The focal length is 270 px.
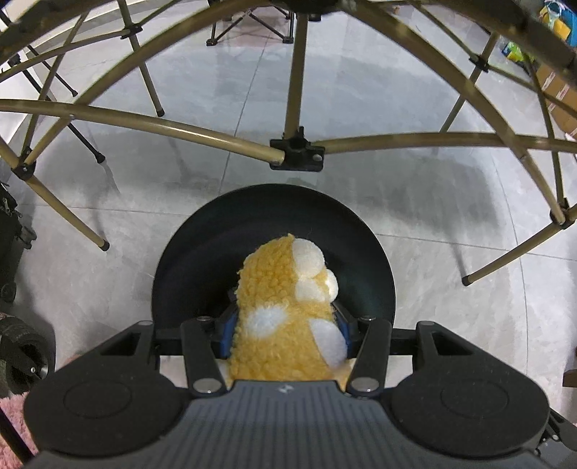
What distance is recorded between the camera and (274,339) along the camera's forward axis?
0.10m

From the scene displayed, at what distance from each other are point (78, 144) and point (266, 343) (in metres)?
0.94

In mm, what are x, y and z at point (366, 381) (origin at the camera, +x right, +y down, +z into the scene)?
(20, 36, 61)

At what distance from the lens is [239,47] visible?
0.83 meters

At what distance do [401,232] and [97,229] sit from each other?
708 mm

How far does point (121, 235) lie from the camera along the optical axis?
0.53 m

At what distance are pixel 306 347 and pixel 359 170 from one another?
581 millimetres

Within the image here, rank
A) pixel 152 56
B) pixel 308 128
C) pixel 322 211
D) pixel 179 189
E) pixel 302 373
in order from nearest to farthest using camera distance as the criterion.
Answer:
pixel 302 373, pixel 152 56, pixel 322 211, pixel 179 189, pixel 308 128

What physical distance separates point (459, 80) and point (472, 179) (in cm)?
67.0

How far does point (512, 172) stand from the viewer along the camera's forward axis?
0.66 meters

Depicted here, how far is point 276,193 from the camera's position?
0.872ft

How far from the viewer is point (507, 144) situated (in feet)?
0.51

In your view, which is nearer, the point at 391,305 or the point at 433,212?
the point at 391,305

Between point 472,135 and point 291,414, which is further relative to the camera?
point 472,135

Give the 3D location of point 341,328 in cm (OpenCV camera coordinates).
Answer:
(2.2, 3.6, 10.6)

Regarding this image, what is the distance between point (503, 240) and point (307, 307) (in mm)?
735

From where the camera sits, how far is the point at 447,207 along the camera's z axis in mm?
586

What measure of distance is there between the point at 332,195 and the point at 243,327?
1.660 ft

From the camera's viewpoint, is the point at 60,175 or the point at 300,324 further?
the point at 60,175

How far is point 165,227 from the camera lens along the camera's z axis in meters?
0.54

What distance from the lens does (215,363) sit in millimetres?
71

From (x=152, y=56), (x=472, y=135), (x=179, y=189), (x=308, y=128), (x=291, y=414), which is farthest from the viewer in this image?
(x=308, y=128)

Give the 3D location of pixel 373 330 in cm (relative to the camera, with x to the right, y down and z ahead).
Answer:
(3.1, 3.2, 9.1)
